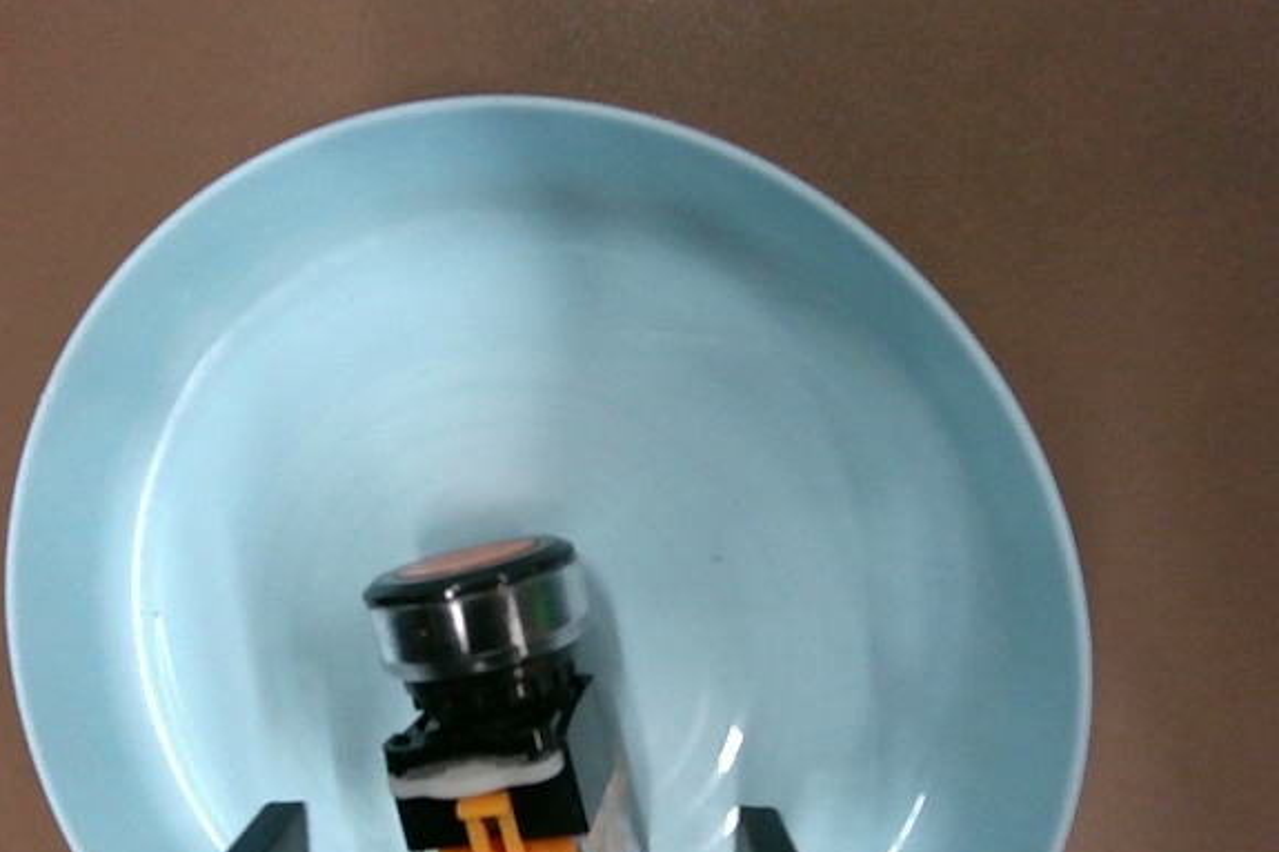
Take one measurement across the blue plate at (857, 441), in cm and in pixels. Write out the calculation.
Real size ~ 18.2 cm
Edges: (7, 580), (1082, 580)
Size in pixels = 1082 - 7 = 1075 px
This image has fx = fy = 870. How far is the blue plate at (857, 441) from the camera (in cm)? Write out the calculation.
Distance = focal length * real size / size in pixels = 870 * 18.2 / 1075 = 14.7 cm
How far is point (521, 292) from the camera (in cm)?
14.3
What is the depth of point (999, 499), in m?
0.129
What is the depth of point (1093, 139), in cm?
12.8
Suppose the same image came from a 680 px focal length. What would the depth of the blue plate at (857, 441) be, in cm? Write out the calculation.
Distance = focal length * real size / size in pixels = 680 * 18.2 / 1075 = 11.5 cm
